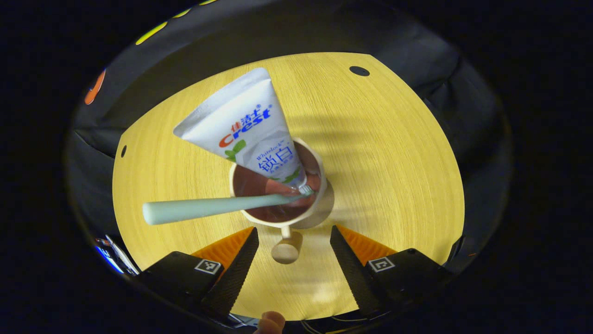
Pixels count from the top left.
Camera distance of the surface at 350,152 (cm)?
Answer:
24.2 centimetres
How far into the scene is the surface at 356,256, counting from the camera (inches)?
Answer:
3.4 inches
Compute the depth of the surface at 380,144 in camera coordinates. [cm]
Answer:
24.0 centimetres
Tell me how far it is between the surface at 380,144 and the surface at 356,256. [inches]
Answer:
9.0 inches
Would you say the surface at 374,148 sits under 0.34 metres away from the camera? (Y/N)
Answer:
Y
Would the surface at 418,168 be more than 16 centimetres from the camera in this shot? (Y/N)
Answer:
Y
